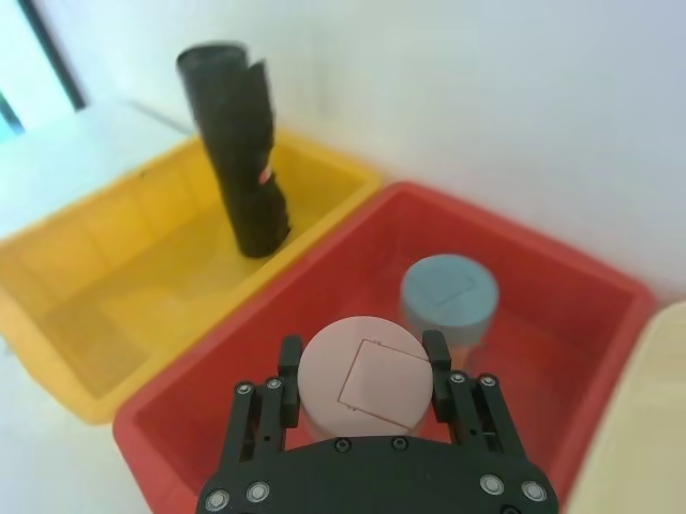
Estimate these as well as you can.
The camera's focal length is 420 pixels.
The pink-lidded jar at x=364, y=382 lies at roughly 14.8cm from the camera.
In the real scene, the surface at x=357, y=308 and the pink-lidded jar at x=364, y=382 are separated by 17.3cm, point to point.
The surface at x=162, y=209 appears at a camera distance of 37.7cm.
From the look of it, the surface at x=20, y=32 is 64.0cm from the camera.
Looking at the surface at x=84, y=407 and the surface at x=93, y=319, the camera sits closer to the surface at x=84, y=407.
